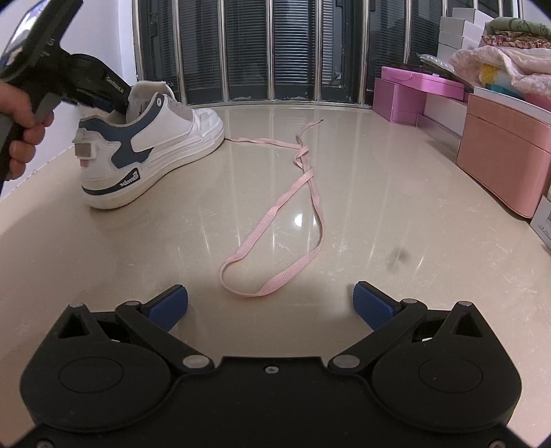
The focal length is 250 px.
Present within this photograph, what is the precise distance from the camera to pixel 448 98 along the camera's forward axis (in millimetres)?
359

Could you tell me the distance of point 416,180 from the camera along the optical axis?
26.7 cm

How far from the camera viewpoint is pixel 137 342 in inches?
2.49

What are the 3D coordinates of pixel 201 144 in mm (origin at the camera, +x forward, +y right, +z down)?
(306, -90, -104)

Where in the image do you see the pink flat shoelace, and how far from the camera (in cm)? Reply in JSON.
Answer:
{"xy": [275, 214], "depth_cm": 21.2}

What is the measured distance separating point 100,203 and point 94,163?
4.2cm

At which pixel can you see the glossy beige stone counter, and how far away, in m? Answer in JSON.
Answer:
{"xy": [378, 193], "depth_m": 0.240}

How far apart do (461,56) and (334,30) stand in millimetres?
384

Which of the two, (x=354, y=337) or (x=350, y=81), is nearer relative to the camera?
(x=354, y=337)

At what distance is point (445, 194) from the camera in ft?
0.795

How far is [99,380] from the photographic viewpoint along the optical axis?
4.0 centimetres

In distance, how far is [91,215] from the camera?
0.216 meters

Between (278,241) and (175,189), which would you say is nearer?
(278,241)

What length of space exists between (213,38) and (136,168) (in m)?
0.532

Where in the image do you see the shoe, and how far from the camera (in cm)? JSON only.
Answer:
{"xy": [151, 145], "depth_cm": 23.6}

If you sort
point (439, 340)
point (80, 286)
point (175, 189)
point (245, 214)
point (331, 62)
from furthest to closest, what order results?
point (331, 62)
point (175, 189)
point (245, 214)
point (80, 286)
point (439, 340)

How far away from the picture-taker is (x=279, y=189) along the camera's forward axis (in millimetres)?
246

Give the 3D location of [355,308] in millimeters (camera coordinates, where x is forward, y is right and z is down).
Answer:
(131, 46, 45)

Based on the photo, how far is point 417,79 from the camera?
368 millimetres

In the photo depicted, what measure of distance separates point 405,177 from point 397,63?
415 millimetres
